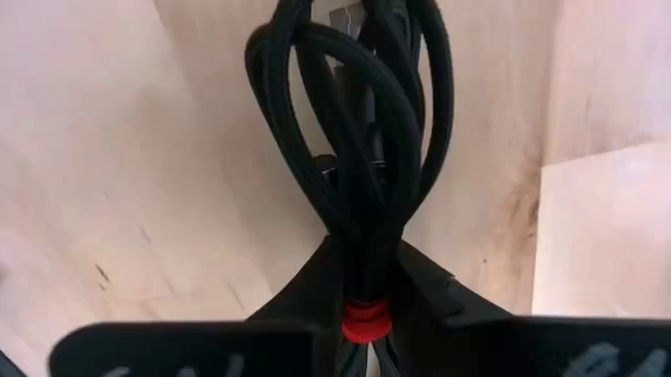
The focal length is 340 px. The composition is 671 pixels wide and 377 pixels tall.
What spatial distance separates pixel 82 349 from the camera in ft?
0.11

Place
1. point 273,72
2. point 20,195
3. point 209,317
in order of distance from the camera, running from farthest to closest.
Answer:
1. point 209,317
2. point 20,195
3. point 273,72

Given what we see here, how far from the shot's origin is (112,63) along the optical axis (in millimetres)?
75

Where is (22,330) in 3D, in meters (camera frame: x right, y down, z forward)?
(-0.099, 0.044, 0.107)

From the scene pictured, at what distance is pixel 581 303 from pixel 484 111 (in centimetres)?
8.1

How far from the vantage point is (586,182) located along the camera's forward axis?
3.75 inches

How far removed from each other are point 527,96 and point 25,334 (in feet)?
0.54

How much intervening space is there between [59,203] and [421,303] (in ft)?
0.31

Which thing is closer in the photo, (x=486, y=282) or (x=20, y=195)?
(x=20, y=195)

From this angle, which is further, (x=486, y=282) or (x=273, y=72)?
(x=486, y=282)

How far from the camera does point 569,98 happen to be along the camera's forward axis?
8.5 centimetres

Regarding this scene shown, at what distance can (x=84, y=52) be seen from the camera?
7.4 centimetres

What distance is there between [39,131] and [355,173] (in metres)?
0.08

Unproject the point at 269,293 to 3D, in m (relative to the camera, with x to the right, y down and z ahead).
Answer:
(-0.020, 0.032, 0.106)

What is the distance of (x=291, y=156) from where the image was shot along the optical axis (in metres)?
0.07

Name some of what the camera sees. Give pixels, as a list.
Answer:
- red tie [365,323]

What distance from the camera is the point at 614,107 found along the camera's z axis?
8.6 centimetres

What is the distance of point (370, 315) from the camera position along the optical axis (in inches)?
3.25
